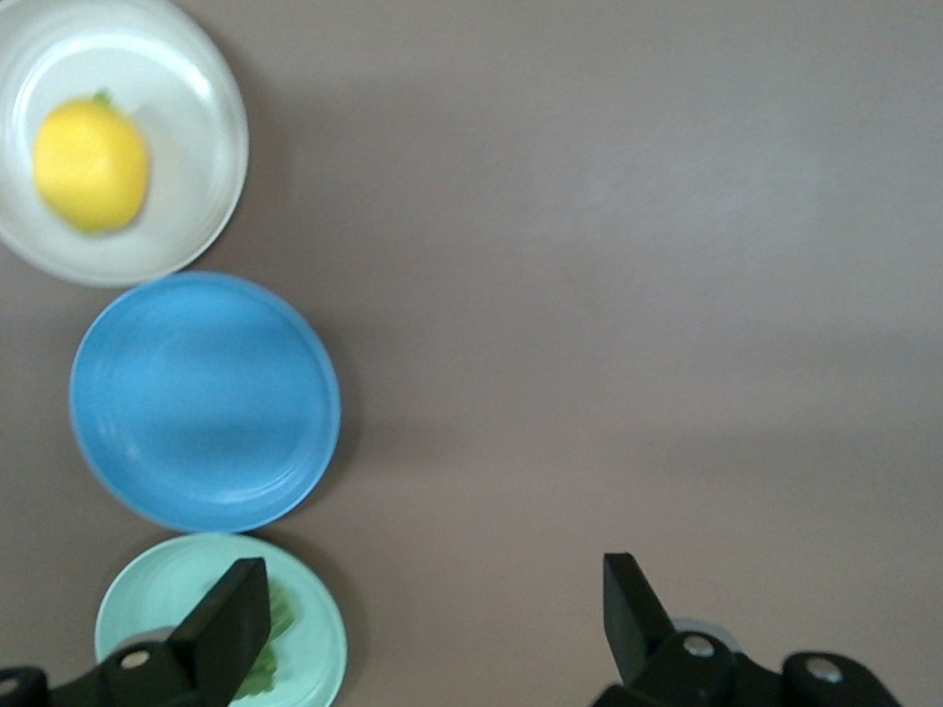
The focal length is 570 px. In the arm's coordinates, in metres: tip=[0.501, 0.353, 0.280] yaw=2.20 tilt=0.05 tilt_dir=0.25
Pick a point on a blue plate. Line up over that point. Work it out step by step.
Blue plate: pixel (204, 398)
Where the gripper would land: (464, 375)
Error right in the picture: about -0.201 m
Error up in the picture: about -0.014 m
Picture right, in the arm's axes = (cos(yaw), sin(yaw)) = (cos(2.20), sin(2.20)) = (-0.589, 0.808)
Picture up, in the arm's axes = (-sin(yaw), cos(yaw)) = (-0.808, -0.589)
Move = error right * picture right + error up * picture up = -0.201 * (-0.589, 0.808) + (-0.014) * (-0.808, -0.589) = (0.130, -0.154) m
Goal = tip + move = (0.501, 0.353) + (0.130, -0.154) = (0.631, 0.199) m
Length of the move = sqrt(0.130^2 + (-0.154)^2) = 0.202 m
Lined up to begin with (within 0.02 m)? 0.202 >= 0.02, so no
